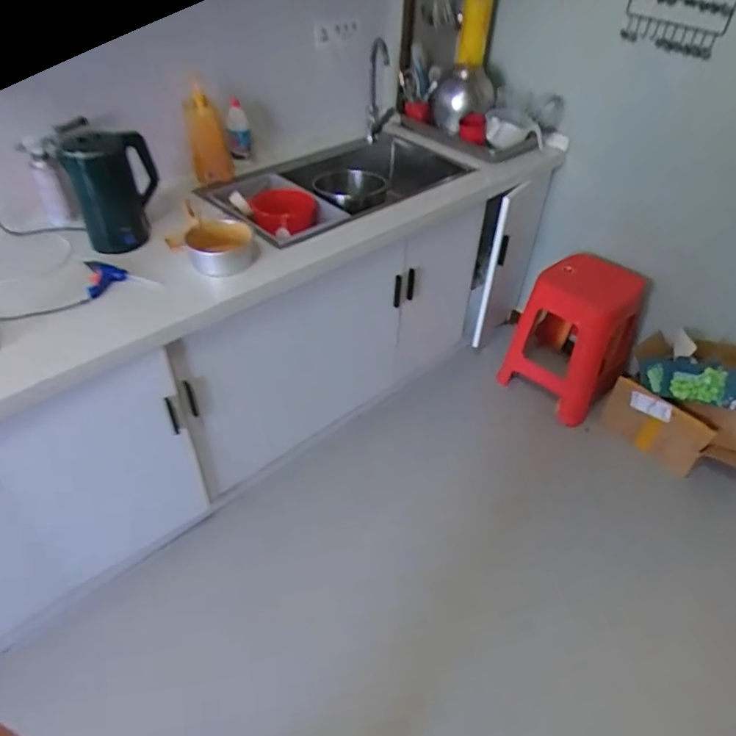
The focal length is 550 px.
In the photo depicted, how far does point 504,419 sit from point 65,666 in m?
1.595

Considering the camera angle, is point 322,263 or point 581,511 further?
point 581,511

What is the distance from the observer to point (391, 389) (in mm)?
2013

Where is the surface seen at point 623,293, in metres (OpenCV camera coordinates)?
(0.873, -0.254, 1.869)

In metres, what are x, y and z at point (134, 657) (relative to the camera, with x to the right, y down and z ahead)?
(-0.656, 0.813, 1.542)

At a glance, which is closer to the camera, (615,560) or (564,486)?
(615,560)

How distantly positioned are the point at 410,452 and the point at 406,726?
88.8 centimetres

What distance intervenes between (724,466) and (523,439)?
65.4cm

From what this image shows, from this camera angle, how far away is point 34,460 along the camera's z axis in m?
1.266

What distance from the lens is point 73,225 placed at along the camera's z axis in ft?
4.467

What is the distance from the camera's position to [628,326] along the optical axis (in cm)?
201.7

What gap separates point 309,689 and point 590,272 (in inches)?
63.51

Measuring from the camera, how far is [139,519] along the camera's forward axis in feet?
4.793

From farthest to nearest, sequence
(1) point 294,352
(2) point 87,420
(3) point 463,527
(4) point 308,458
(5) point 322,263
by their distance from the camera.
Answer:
(4) point 308,458 → (3) point 463,527 → (1) point 294,352 → (5) point 322,263 → (2) point 87,420

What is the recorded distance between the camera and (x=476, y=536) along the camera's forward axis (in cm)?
169.8

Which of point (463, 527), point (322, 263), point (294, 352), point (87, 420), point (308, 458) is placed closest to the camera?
point (87, 420)

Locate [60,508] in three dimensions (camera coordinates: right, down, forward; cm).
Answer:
(-76.2, 34.9, 135.8)

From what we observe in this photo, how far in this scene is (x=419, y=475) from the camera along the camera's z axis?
7.003ft

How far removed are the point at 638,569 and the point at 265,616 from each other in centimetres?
114.5

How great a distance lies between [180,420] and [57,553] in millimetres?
499

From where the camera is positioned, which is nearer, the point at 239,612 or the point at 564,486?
the point at 239,612

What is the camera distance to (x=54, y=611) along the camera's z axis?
1449 mm

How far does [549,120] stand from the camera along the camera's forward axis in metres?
2.002
